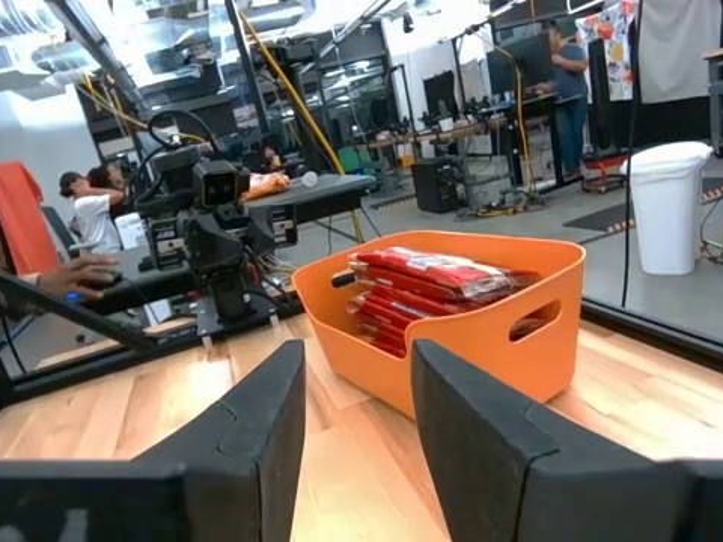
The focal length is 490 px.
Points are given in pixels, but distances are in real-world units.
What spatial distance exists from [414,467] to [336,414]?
0.114 meters

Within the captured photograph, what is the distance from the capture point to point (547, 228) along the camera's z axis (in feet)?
12.018

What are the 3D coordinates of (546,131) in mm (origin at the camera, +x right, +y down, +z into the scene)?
(1569, -1194, 4324)

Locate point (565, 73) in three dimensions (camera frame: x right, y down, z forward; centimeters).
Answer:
(169.3, -165.5, 422.2)

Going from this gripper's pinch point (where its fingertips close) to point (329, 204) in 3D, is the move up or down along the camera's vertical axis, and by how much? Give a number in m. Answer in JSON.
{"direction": "up", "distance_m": 0.170}

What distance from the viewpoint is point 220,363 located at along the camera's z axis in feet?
2.111

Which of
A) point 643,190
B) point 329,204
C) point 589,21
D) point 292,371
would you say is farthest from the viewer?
point 589,21

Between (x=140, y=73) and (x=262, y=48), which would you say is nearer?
(x=262, y=48)

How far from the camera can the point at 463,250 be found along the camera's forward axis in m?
0.523

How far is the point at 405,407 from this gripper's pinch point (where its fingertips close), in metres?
0.336

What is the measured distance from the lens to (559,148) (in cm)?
431.0

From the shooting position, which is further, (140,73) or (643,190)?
(140,73)

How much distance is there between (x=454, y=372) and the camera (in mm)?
88

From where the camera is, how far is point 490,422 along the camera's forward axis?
7.0 centimetres

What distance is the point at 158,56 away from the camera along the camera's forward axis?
188.74 inches

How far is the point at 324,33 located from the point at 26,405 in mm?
5462

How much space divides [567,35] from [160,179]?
4.606m

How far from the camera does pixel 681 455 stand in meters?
0.346

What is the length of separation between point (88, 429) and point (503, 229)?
3639mm

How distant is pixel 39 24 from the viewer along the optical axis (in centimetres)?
413.5

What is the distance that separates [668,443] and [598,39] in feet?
14.780

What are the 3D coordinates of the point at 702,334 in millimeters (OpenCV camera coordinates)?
(291, 55, 443)

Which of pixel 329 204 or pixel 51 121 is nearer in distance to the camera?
pixel 329 204

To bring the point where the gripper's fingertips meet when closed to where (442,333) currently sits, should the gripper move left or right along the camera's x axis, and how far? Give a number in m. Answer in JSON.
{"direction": "right", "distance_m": 0.056}

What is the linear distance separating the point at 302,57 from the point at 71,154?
4.481 m

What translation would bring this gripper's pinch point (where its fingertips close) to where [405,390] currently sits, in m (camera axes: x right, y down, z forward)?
(0.036, 0.081, 0.302)

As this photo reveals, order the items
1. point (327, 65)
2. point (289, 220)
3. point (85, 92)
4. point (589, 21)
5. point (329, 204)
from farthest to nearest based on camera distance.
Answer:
point (327, 65), point (85, 92), point (589, 21), point (329, 204), point (289, 220)
